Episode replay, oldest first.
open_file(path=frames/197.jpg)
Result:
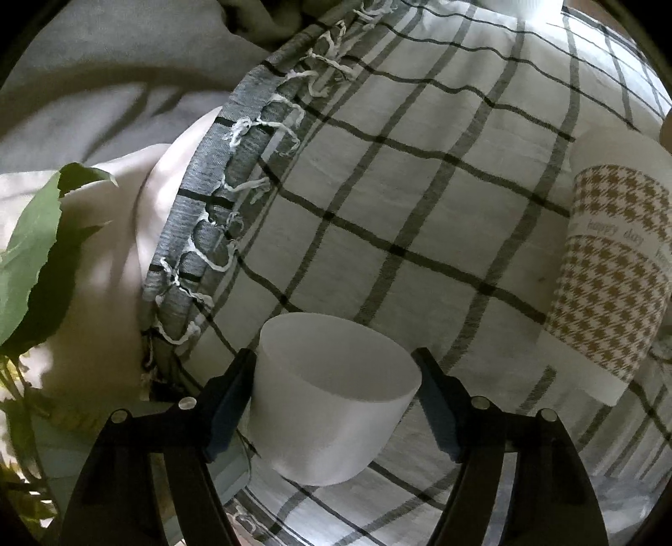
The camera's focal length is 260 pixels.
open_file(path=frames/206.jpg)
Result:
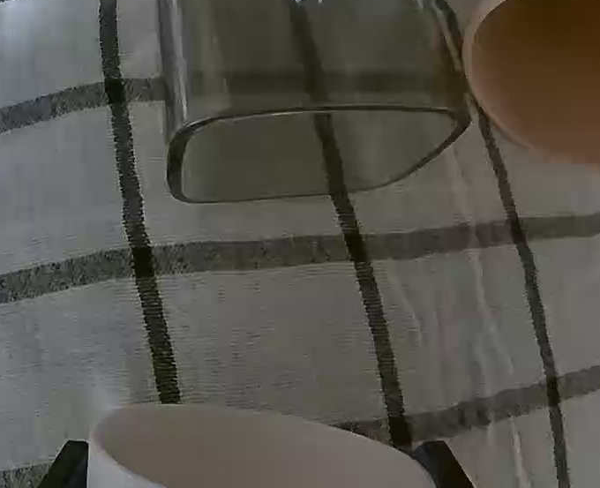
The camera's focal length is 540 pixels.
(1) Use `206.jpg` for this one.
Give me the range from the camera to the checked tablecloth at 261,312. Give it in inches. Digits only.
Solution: 5.7
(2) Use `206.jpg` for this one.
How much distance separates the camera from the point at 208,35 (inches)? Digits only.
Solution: 4.0
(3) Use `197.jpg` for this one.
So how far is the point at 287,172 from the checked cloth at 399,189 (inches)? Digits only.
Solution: 3.3
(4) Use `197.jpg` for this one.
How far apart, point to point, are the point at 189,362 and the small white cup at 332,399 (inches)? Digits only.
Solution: 7.6
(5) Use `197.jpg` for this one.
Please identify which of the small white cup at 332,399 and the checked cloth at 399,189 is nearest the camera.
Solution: small white cup
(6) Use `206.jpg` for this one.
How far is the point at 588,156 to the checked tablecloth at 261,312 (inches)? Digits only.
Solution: 4.8
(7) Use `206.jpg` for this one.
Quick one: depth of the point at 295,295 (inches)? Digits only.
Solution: 5.8
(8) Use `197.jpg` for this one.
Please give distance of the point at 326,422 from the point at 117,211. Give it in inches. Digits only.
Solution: 8.2
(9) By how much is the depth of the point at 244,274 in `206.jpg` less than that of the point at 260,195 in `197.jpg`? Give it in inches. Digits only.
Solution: 1.4
